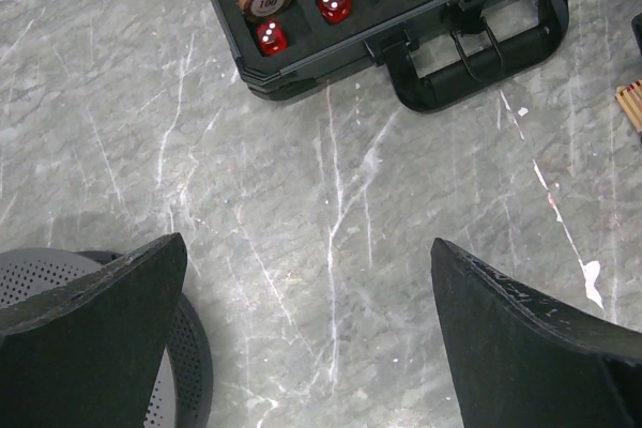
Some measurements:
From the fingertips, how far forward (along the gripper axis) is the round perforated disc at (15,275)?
approximately 6.5 cm
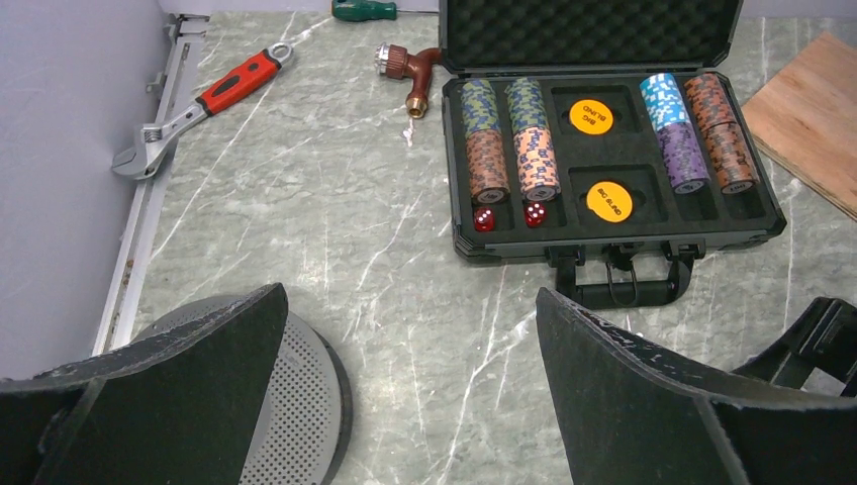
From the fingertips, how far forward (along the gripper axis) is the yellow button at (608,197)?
approximately 25.0 cm
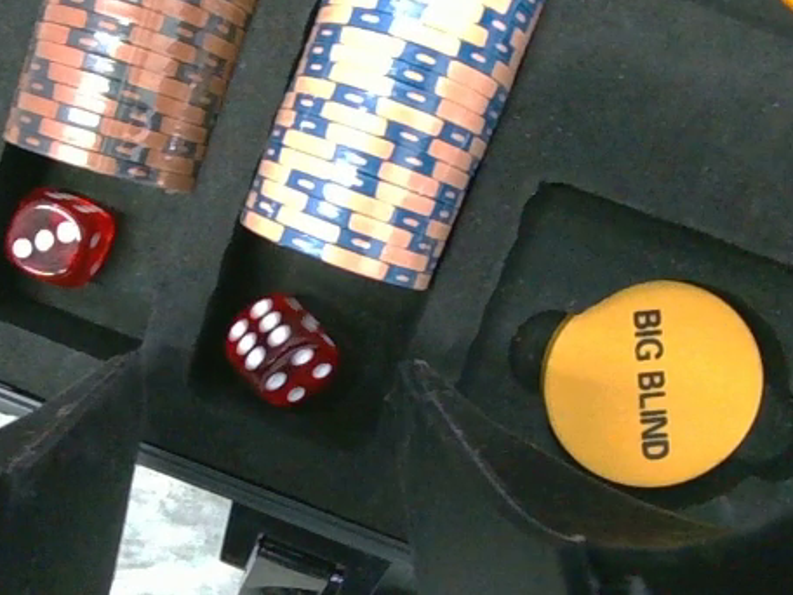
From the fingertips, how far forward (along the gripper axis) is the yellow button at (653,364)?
approximately 1.1 cm
